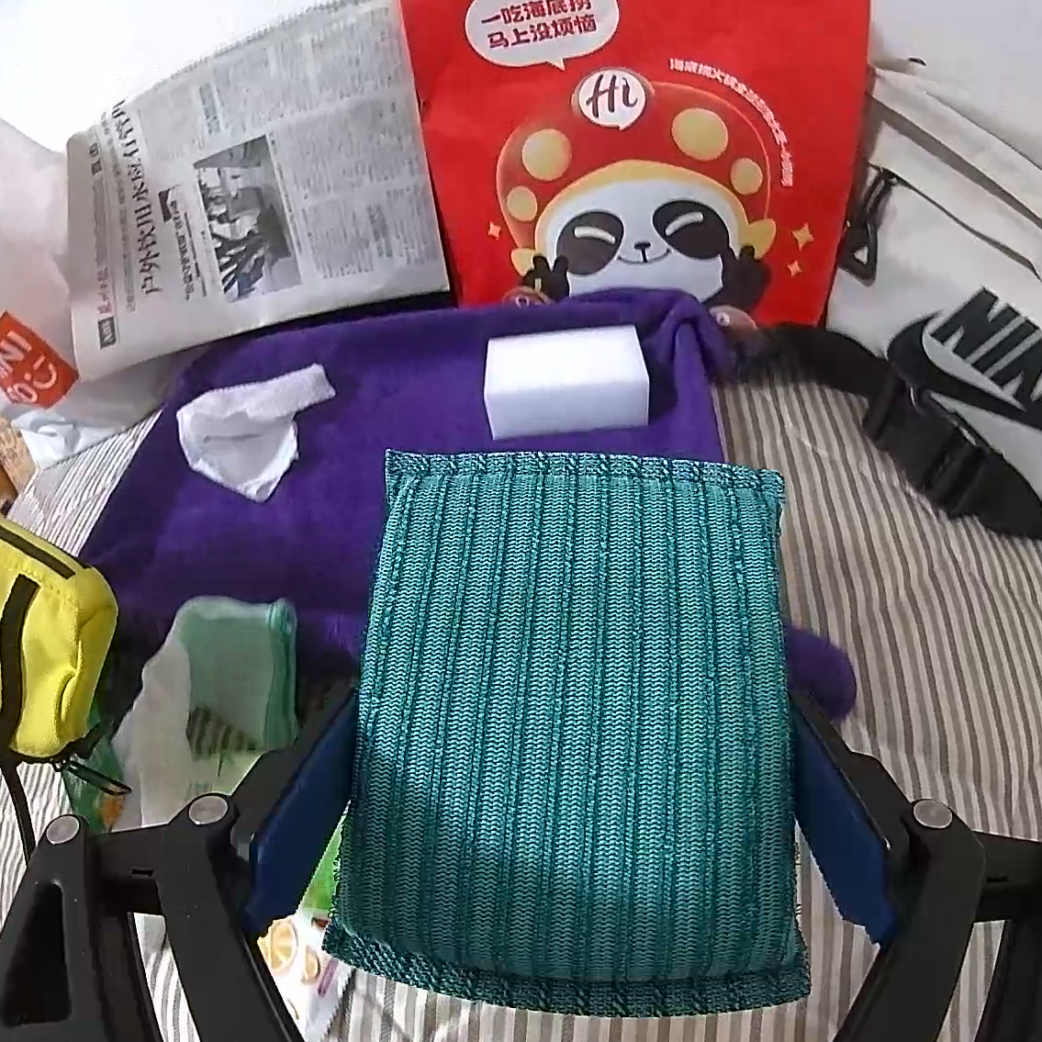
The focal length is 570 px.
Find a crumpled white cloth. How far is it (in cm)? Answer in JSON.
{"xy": [248, 438], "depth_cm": 28.2}
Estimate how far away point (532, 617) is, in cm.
10.7
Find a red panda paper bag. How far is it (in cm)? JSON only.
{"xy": [633, 112], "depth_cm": 21.8}
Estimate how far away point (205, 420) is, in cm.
28.4
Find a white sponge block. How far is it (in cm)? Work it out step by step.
Position in the image: (565, 383)
Endpoints: (484, 390), (648, 374)
Apparent span = √((648 - 484)² + (390 - 374)²) = 165 px
True span ≈ 8.1 cm
Depth = focal length × true span / apparent span = 570 × 8.1 / 165 = 28.0 cm
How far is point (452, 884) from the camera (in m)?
0.084
